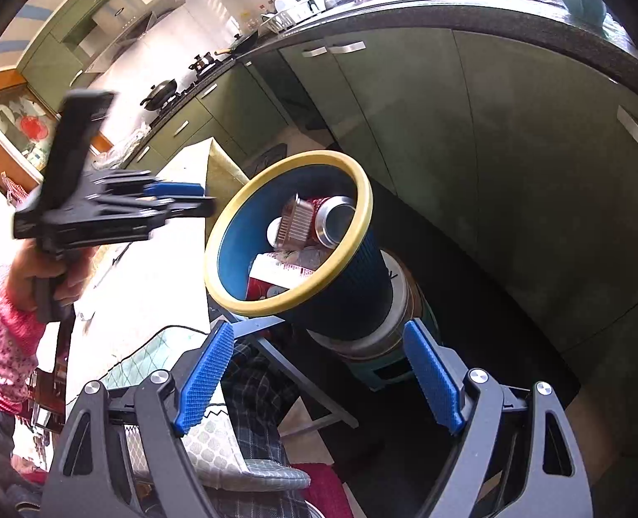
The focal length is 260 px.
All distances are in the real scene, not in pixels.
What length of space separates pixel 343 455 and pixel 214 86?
2.089 metres

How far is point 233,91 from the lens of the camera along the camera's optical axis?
144.9 centimetres

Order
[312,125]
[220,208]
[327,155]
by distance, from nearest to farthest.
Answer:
[327,155] < [220,208] < [312,125]

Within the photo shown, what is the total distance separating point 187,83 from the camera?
63.19 inches

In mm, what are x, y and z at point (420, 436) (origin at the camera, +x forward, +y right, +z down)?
(567, 293, 507)

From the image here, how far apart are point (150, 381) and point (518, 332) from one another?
2.665ft

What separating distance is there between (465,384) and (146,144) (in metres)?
2.047

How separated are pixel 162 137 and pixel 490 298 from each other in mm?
2053

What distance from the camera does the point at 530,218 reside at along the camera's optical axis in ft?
1.119

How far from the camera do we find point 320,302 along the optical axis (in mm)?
265

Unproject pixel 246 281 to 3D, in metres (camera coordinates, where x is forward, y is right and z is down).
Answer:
(0.356, -0.102, 0.032)

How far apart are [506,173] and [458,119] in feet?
0.406

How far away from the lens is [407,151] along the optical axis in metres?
0.626

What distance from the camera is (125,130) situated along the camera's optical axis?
1588 mm

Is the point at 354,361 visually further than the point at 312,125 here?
No

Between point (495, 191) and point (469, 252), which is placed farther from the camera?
point (469, 252)

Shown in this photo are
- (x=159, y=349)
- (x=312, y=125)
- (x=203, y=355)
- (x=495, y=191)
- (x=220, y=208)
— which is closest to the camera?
(x=203, y=355)

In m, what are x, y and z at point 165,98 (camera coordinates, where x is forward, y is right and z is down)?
(1.389, -1.135, -1.198)

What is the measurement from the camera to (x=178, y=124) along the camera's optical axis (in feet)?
4.691

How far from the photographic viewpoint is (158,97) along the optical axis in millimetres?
1329

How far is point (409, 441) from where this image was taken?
57.6 cm

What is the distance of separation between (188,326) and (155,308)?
0.194 ft

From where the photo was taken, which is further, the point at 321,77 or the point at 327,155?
the point at 321,77
